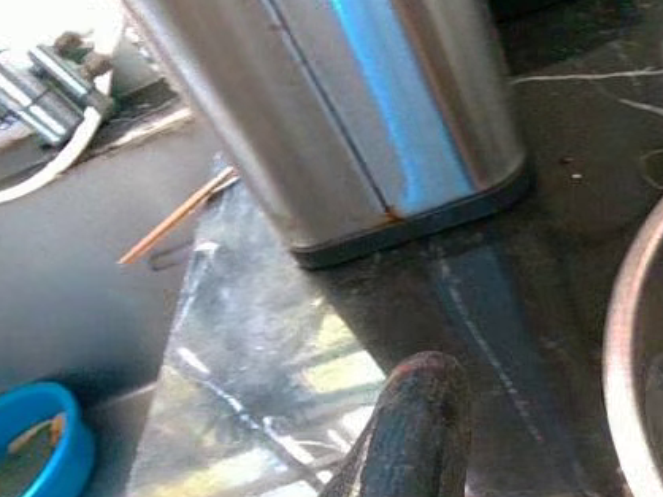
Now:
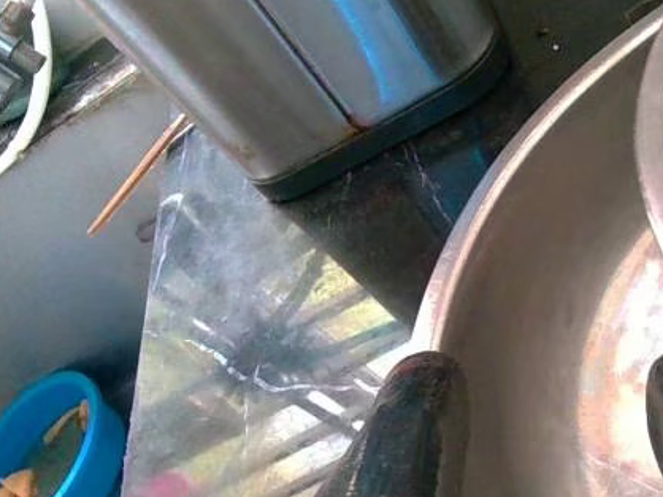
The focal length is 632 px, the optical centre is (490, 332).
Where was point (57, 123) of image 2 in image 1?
[99, 152]
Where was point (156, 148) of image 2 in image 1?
[197, 196]
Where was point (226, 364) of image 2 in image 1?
[240, 411]
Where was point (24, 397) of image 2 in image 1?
[0, 402]
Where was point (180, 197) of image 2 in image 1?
[214, 246]
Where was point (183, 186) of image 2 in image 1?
[218, 236]
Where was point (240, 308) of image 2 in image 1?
[260, 361]
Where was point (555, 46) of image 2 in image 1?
[576, 175]
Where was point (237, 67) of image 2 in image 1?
[299, 153]
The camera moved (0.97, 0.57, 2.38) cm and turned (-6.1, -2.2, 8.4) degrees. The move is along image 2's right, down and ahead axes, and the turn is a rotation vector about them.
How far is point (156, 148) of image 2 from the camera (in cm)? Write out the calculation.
Same point in image 1: (197, 196)
Lens distortion: small
Without the rotation = (197, 196) rotated by (6.1, 2.2, -8.4) degrees = (197, 170)
Parallax in x = 197 - 156 = 41 px
Pixels from centre = 197 - 490 = -293 px
Depth = (focal length * move right - pixels from centre * move ahead) / parallax = (632 * 0.97 - (-293) * 2.38) / 41 = (613.04 - (-697.34)) / 41 = 1310.38 / 41 = 32.0 cm
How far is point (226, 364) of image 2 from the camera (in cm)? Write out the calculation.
Same point in image 1: (240, 411)
Lens distortion: small
Without the rotation = (240, 411) rotated by (6.1, 2.2, -8.4) degrees = (279, 376)
Parallax in x = 279 - 226 = 53 px
Pixels from centre = 279 - 490 = -211 px
Depth = (focal length * move right - pixels from centre * move ahead) / parallax = (632 * 0.97 - (-211) * 2.38) / 53 = (613.04 - (-502.18)) / 53 = 1115.22 / 53 = 21.0 cm
